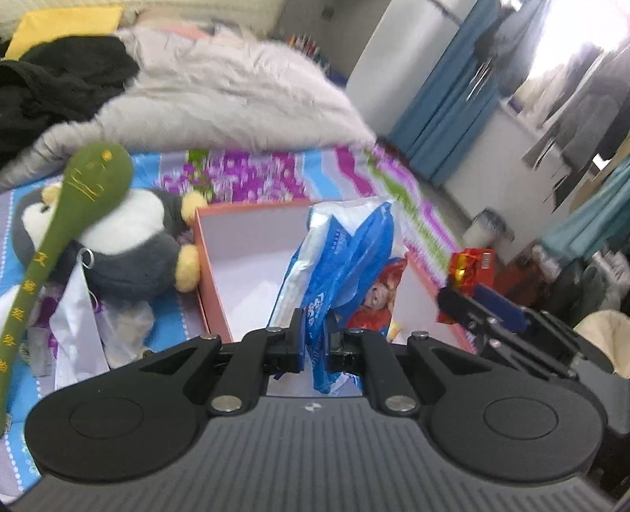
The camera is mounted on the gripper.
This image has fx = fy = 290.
How far is the blue-and-white bag at pixel x=345, y=251 from where the picture was taken in centimetres? No need to be exact. -> 16
how far away is the orange box at pixel x=252, y=251 from the blue-and-white bag at pixel x=345, y=251
Use centimetres. No need to be exact. -> 34
What's the straight distance from the spot at x=113, y=76 over to the spot at x=503, y=77 in centimetres? No need to be exact. -> 145
What's the difference between how far the spot at x=554, y=147 is and how far the orange box at pixel x=252, y=251 is from the camera in centimetres? No need to be exact. -> 91
